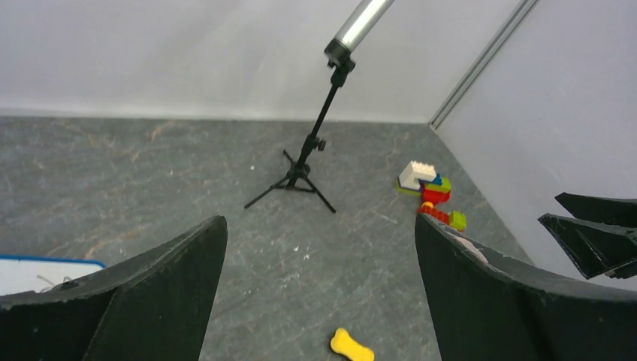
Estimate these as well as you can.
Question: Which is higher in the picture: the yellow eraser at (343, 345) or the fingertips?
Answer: the fingertips

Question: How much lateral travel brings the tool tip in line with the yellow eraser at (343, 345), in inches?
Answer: 1.3 in to the right

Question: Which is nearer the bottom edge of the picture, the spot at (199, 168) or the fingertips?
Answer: the fingertips

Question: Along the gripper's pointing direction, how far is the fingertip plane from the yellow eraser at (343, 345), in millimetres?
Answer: ~42 mm

